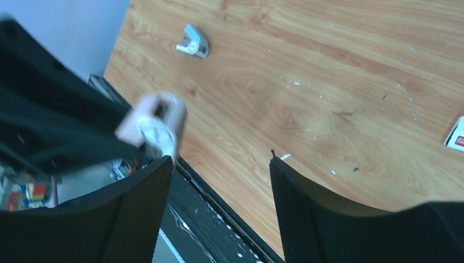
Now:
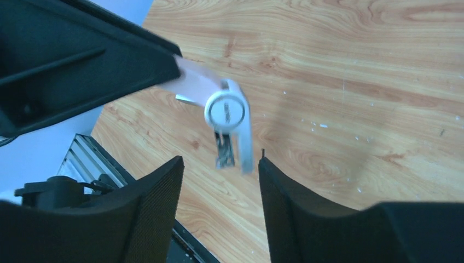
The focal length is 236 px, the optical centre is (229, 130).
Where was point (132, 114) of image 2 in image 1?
[138, 59]
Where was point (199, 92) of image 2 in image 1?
moved
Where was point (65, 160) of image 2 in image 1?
hidden
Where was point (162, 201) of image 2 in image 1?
on the gripper
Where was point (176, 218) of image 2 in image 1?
[177, 153]
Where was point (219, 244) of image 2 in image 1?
[208, 172]
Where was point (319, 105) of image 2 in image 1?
[296, 64]
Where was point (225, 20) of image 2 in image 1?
out of view
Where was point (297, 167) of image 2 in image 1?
[272, 117]
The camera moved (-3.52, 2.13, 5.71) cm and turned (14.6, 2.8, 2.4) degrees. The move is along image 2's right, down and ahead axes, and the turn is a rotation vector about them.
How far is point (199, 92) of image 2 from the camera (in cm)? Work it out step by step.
In image 1: it moved, so can't triangulate
Depth ~ 13.0 cm
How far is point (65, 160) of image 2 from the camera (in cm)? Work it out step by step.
In image 1: hidden, so can't triangulate
Depth ~ 63.3 cm
